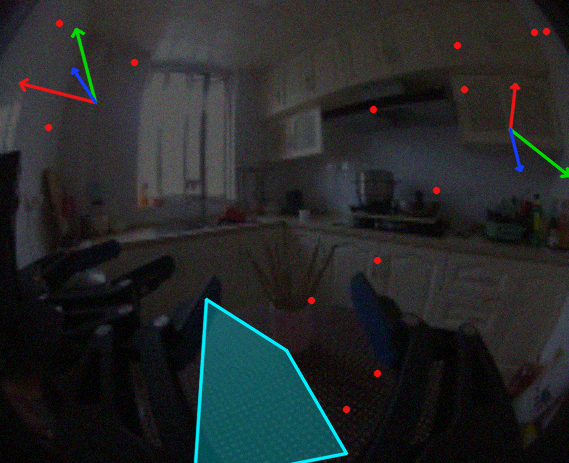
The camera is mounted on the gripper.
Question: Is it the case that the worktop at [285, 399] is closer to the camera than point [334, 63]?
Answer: Yep

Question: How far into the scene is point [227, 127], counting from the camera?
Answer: 203.0 centimetres

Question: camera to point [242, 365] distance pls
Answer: 35.6 centimetres

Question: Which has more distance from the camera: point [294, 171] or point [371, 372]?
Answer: Point [294, 171]

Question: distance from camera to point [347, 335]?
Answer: 44.0 centimetres

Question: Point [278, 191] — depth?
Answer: 237.7 centimetres

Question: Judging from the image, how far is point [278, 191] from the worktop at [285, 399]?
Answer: 219.4 centimetres

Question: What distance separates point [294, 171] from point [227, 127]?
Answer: 87.3 centimetres

